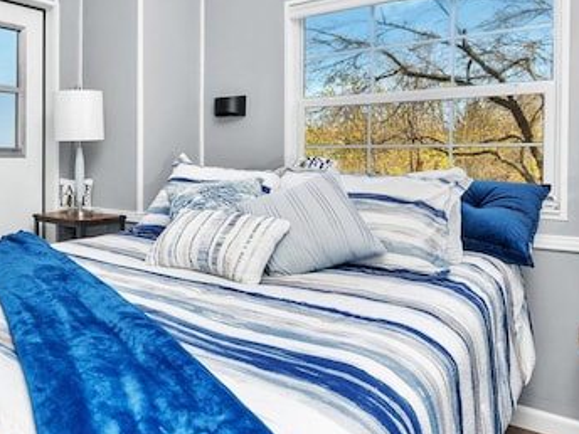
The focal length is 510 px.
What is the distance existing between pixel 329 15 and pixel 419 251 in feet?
5.16

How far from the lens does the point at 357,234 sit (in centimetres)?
182

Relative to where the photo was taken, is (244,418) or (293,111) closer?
(244,418)

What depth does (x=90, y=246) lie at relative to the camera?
199 cm

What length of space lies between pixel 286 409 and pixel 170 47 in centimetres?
262

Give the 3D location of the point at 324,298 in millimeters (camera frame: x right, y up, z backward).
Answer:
(84, -219, -1467)

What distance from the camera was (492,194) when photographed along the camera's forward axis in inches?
89.8

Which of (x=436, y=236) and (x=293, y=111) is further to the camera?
(x=293, y=111)

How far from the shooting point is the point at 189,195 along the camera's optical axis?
220 centimetres

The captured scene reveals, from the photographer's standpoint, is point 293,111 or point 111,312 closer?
point 111,312

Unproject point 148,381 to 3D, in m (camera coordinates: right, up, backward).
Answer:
(-0.23, -0.27, -0.83)

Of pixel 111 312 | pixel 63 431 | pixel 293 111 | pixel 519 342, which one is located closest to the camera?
pixel 63 431

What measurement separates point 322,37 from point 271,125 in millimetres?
571

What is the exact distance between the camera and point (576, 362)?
2.42 m

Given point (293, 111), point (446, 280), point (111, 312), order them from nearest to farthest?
1. point (111, 312)
2. point (446, 280)
3. point (293, 111)

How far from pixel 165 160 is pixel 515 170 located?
185 centimetres

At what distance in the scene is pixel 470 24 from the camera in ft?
8.33

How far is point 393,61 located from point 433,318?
173cm

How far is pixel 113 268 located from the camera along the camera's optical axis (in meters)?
1.66

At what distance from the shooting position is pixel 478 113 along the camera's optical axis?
8.41ft

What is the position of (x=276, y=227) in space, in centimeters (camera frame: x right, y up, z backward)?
(-5, -3, -172)

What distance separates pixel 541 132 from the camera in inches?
95.9

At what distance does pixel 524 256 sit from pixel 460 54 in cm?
104
